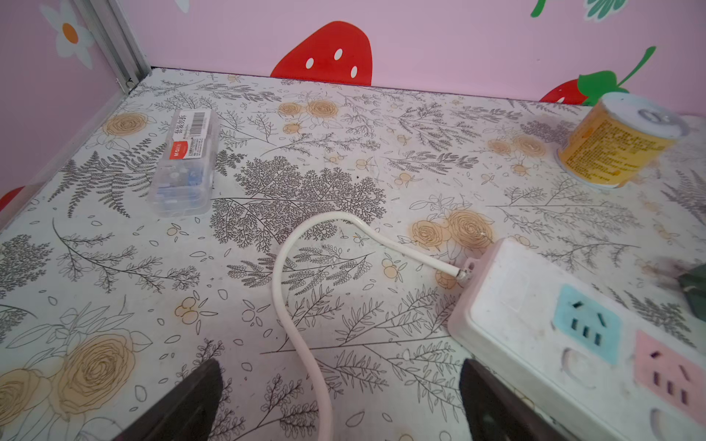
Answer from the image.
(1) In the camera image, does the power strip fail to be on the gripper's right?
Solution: No.
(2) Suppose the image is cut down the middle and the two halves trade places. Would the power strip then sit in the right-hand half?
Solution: No.
